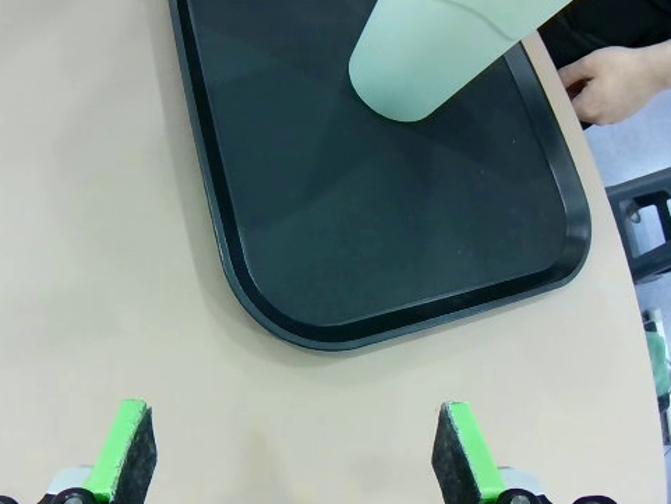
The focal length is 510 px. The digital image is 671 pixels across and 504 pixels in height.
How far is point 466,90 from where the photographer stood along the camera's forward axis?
35.2 centimetres

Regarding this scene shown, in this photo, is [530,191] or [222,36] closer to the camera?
[222,36]

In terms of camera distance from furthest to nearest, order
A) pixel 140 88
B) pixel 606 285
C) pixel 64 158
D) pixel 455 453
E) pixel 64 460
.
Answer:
pixel 606 285 → pixel 140 88 → pixel 64 158 → pixel 64 460 → pixel 455 453

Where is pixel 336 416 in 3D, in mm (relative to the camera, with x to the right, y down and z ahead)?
(2, 90, 268)

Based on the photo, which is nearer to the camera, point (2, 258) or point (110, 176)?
point (2, 258)

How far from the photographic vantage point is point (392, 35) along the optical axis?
0.845 ft

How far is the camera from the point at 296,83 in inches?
12.15

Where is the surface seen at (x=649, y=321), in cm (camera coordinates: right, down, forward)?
(106.1, 22.2, 145.9)

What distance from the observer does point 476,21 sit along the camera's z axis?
0.22 metres

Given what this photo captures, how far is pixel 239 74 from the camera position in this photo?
0.30m

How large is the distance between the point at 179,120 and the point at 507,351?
25.0cm

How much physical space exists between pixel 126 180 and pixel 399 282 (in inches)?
6.60

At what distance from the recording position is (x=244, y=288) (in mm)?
258

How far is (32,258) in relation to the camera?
237 millimetres

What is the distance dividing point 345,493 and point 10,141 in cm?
28.0

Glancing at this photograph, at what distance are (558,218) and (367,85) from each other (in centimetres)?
17.0

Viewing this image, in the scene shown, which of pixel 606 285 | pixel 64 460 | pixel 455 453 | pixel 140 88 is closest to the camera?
pixel 455 453

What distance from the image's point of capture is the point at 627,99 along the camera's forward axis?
0.43 metres

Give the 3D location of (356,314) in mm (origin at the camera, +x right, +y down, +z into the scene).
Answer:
(12, 35, 281)

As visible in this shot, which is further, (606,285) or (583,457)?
(606,285)

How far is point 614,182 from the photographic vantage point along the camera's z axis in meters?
1.61

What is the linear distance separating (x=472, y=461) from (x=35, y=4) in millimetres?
360

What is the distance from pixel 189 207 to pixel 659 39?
0.53 m
